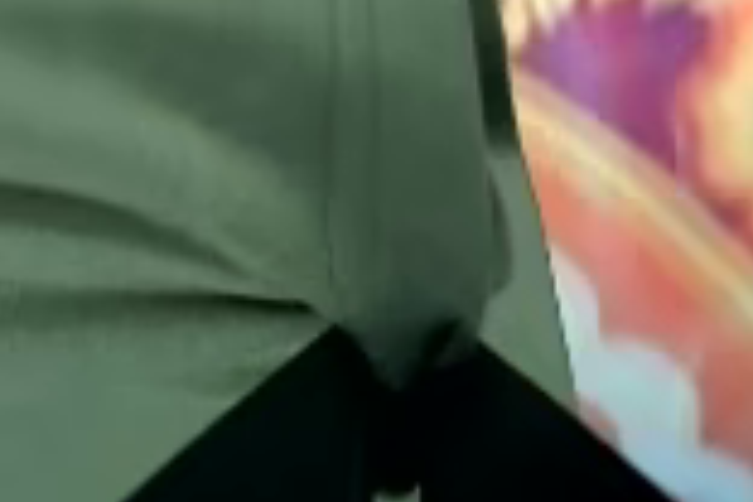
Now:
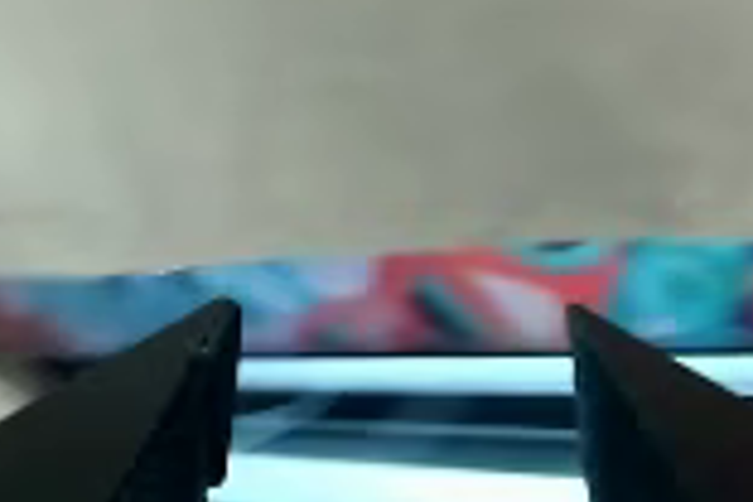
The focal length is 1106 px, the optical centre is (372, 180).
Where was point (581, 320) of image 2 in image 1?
on the gripper
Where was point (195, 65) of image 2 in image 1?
out of view
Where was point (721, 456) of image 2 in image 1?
on the gripper
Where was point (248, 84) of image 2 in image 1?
out of view
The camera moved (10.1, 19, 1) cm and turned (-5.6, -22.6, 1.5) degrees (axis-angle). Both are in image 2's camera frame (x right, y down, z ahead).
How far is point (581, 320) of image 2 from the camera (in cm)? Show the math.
Same point in image 1: it moves with the camera, so can't triangulate
Depth ≈ 15.9 cm
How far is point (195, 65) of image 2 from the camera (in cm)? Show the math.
Same point in image 1: out of view, so can't triangulate
Depth ≈ 37.8 cm
